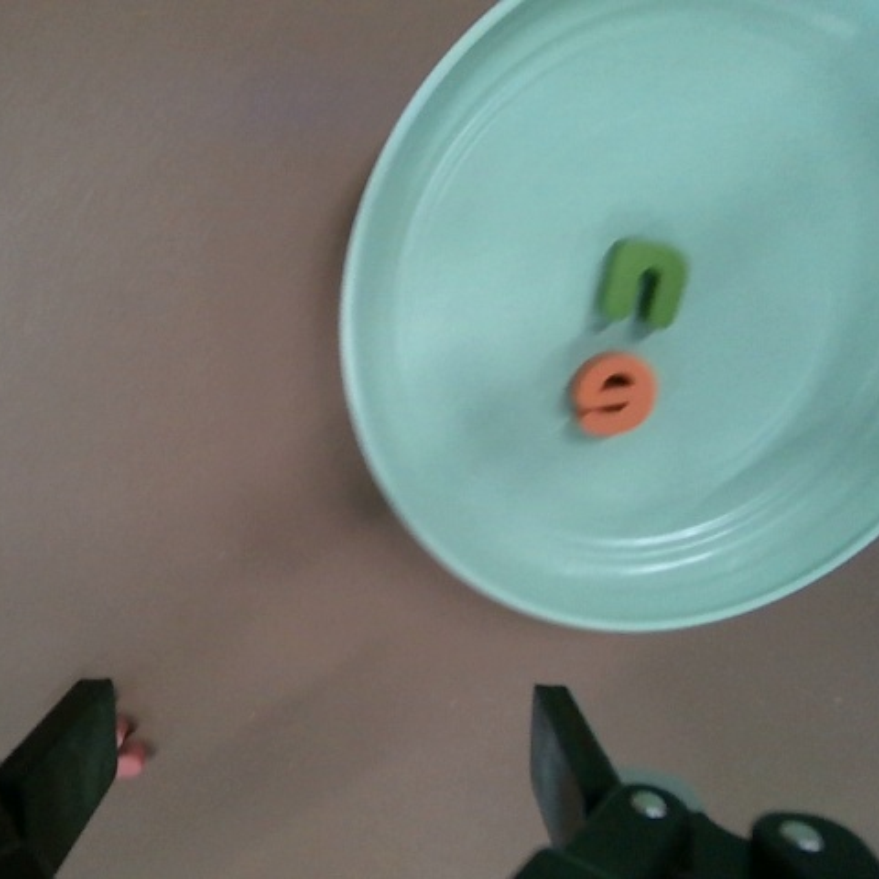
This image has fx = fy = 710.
**In the wrist-mounted camera's picture, how far above or below the tool's aim does the green plate at (768, 138) appear?
Options: up 14.2 cm | down 14.2 cm**
up 14.2 cm

**How far away along the pointing direction is the green plate at (768, 138) from the gripper fingertips?
Options: 1.5 cm | 0.8 cm | 5.5 cm | 2.8 cm**
5.5 cm

**Compute the lateral displacement of the green plate at (768, 138) from the center of the fingertips.
Options: left 12.5 cm | right 12.5 cm**
right 12.5 cm

